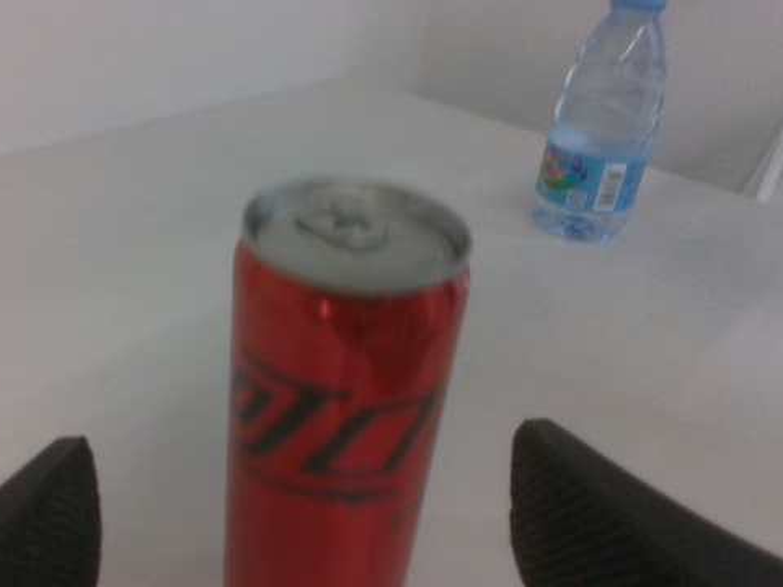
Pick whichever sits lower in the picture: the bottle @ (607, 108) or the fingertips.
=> The fingertips
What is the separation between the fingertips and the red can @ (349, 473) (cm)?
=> Approximately 11.3 centimetres
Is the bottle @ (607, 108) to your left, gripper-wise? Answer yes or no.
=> No
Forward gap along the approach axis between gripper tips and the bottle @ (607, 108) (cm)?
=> Approximately 35.3 centimetres
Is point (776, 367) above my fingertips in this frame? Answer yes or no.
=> Yes
